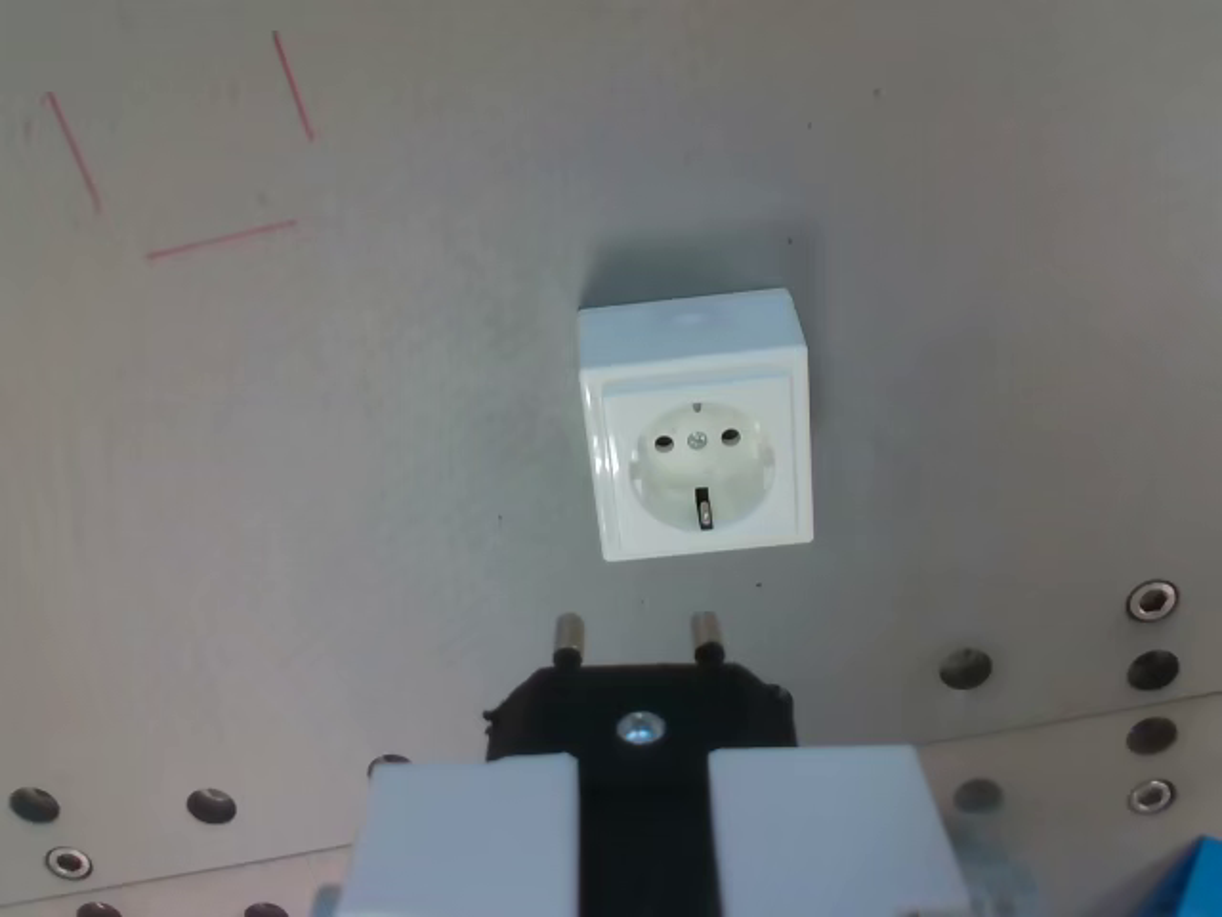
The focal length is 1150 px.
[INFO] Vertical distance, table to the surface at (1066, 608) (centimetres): 0.0
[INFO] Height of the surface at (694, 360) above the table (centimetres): 4.5
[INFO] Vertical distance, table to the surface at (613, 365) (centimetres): 4.4
